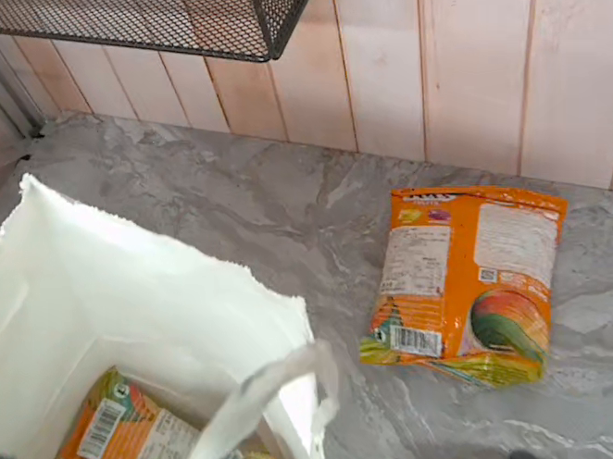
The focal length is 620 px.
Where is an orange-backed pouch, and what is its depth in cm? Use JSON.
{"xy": [462, 316], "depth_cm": 44.2}
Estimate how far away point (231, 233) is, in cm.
58.9
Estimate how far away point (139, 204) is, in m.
0.644
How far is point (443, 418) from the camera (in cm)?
43.7
